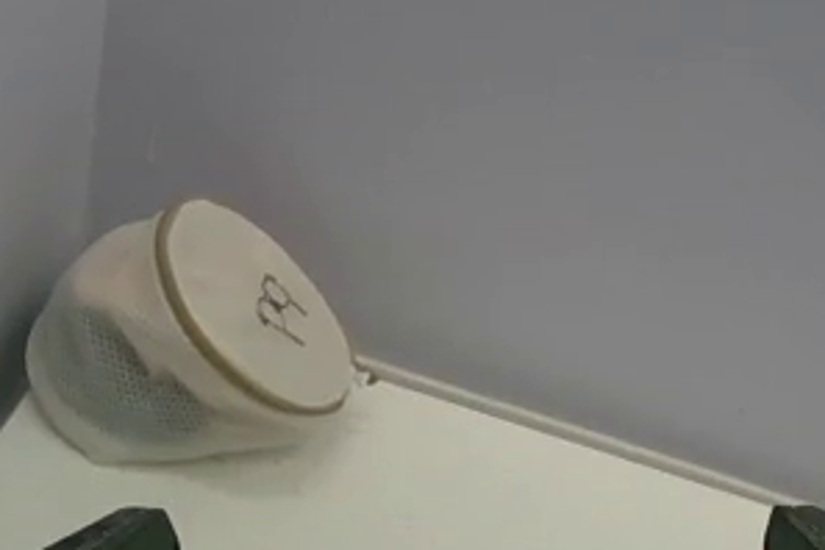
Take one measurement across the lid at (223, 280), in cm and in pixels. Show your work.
True size ≈ 14.9 cm
Edge pixels: (164, 213), (334, 407)
Size in the image = √((334 - 164)² + (407 - 213)²) = 258 px
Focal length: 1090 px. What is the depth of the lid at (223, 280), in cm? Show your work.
Distance = focal length × true size / size in the image = 1090 × 14.9 / 258 = 62.9 cm
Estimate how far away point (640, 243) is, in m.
0.748
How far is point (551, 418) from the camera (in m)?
0.845
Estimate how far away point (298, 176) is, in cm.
75.0
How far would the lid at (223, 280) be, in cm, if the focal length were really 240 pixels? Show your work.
Distance = focal length × true size / size in the image = 240 × 14.9 / 258 = 13.9 cm
